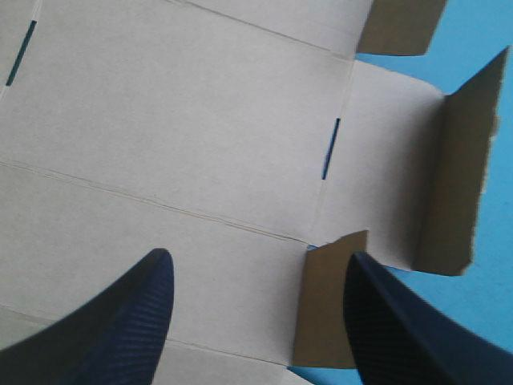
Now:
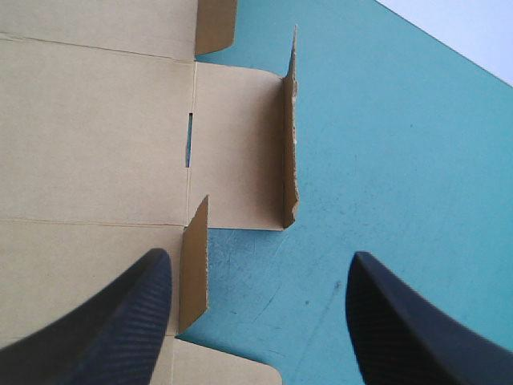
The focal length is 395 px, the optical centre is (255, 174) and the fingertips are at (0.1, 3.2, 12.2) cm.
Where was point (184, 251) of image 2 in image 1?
[309, 274]
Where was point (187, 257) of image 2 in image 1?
[317, 287]
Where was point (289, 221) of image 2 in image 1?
[438, 271]
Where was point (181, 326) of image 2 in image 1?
[297, 358]
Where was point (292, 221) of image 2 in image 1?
[445, 274]
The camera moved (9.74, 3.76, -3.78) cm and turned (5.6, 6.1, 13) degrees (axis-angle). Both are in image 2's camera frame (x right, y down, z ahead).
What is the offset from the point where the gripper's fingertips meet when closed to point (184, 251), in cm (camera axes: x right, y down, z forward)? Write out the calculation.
Same point in image 1: (309, 274)
Lens distortion: small
Without the rotation = (309, 274) rotated by (-5.6, -6.1, -13) degrees = (294, 304)
Disparity in x = 294 - 184 = 110 px
Pixels from centre = 294 - 255 = 39 px
Depth = (focal length * move right - pixels from centre * move ahead) / disparity = (395 * 9.74 - 39 * (-3.78)) / 110 = (3847.3 - (-147.42)) / 110 = 3994.72 / 110 = 36.3 cm
Right of the camera = (x - centre x) * depth / focal length = (184 - 255) * 36.3 / 395 = -6.5 cm
Down from the camera = (y - centre y) * depth / focal length = (251 - 174) * 36.3 / 395 = 7.1 cm
From the fingertips = (right, down, depth) - fingertips = (-6.5, 7.1, 36.3) - (0.1, 3.2, 12.2) = (-6.6, 3.9, 24.1) cm
Between the fingers? no
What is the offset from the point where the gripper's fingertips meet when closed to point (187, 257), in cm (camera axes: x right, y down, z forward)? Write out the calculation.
Same point in image 1: (317, 287)
Lens distortion: small
Without the rotation = (317, 287) rotated by (-5.6, -6.1, -13) degrees = (305, 315)
Disparity in x = 305 - 187 = 118 px
Pixels from centre = 305 - 255 = 50 px
Depth = (focal length * move right - pixels from centre * move ahead) / disparity = (395 * 9.74 - 50 * (-3.78)) / 118 = (3847.3 - (-189)) / 118 = 4036.3 / 118 = 34.2 cm
Right of the camera = (x - centre x) * depth / focal length = (187 - 255) * 34.2 / 395 = -5.9 cm
Down from the camera = (y - centre y) * depth / focal length = (257 - 174) * 34.2 / 395 = 7.2 cm
From the fingertips = (right, down, depth) - fingertips = (-5.9, 7.2, 34.2) - (0.1, 3.2, 12.2) = (-6.0, 4.0, 22.0) cm
Between the fingers? no
